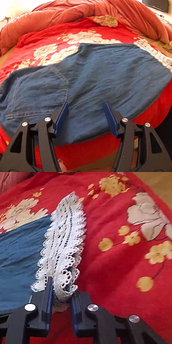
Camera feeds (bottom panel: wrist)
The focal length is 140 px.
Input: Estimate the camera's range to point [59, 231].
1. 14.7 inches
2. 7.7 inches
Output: 2
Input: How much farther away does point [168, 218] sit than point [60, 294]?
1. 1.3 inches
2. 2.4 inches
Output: 2
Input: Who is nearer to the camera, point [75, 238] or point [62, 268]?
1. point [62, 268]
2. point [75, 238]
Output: 1
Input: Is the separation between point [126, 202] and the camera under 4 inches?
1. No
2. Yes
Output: 1
